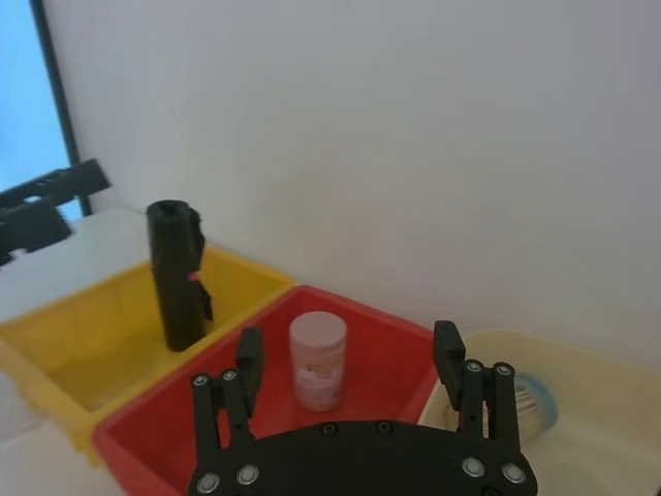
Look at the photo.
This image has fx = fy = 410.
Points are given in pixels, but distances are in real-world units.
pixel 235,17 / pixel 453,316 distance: 0.436 metres
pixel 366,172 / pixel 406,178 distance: 0.049 metres
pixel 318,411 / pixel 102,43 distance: 0.667 metres
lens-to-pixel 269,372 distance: 0.415 metres
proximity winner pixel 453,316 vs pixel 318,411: pixel 318,411
